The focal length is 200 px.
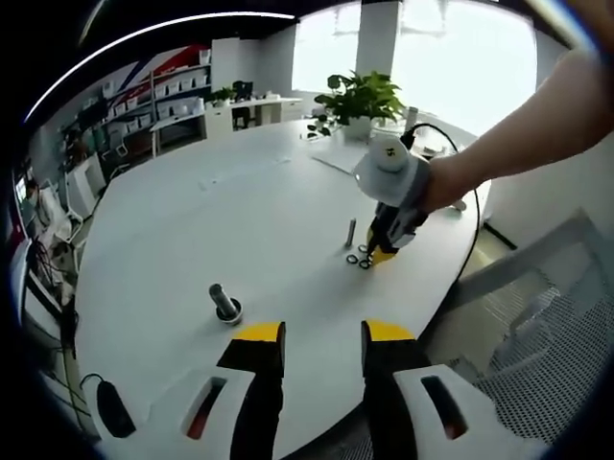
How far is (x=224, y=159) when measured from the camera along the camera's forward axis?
0.65 metres

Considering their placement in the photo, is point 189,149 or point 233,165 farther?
point 189,149

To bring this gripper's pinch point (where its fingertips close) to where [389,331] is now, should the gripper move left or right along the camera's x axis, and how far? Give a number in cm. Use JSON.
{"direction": "right", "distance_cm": 3.8}

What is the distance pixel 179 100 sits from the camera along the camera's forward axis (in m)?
3.35

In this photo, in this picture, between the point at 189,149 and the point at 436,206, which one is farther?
the point at 189,149

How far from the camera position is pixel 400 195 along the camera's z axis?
0.21 m

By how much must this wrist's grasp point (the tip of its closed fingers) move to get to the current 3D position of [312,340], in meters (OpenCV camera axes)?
(-0.008, 0.085, 0.104)

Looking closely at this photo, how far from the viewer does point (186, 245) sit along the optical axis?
329 millimetres

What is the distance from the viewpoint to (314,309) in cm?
26.3

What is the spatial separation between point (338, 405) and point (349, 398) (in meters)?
0.02

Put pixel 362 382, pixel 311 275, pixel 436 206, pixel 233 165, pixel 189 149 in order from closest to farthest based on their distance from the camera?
pixel 362 382, pixel 436 206, pixel 311 275, pixel 233 165, pixel 189 149

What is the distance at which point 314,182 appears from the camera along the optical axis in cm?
52.6

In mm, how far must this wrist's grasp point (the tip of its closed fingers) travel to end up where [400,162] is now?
154

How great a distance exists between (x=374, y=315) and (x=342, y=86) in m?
0.99

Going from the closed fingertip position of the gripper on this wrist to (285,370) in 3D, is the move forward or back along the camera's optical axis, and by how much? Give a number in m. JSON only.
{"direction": "forward", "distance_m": 0.072}

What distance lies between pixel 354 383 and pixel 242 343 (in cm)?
18.2

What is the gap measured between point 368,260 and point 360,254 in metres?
0.02

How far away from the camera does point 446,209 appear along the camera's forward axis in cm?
48.9

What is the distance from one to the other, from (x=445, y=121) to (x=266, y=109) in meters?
2.89

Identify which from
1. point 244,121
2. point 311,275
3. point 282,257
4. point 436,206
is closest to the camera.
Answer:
point 436,206

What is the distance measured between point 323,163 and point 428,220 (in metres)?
0.37

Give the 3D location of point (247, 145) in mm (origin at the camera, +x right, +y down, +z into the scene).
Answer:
(-308, -371, 767)

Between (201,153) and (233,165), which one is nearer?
(233,165)

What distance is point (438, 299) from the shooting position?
27.7 cm

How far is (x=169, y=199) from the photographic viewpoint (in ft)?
1.46

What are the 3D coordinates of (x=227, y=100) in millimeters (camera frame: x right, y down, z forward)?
(-1520, -2173, 2558)

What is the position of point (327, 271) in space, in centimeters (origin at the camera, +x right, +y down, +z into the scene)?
(1.1, 6.1, 31.4)
